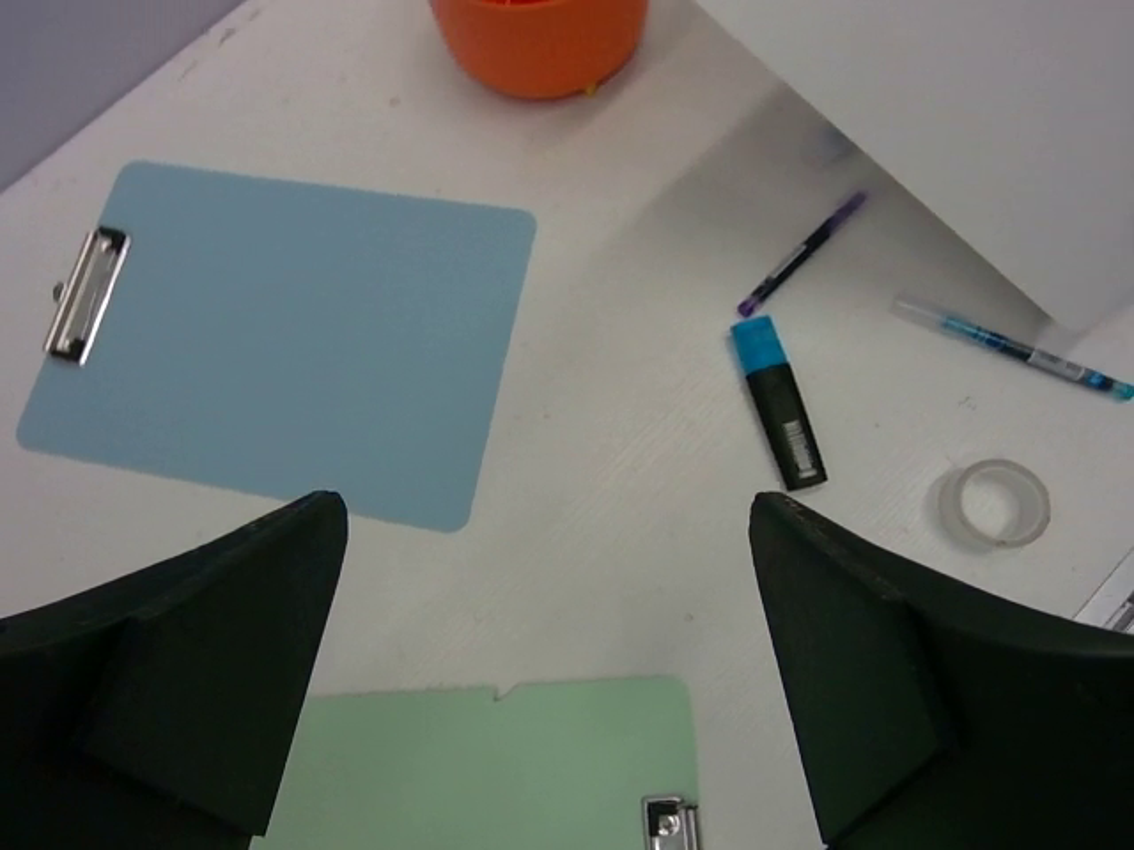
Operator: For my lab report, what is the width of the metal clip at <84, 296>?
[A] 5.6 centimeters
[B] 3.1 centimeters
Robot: B
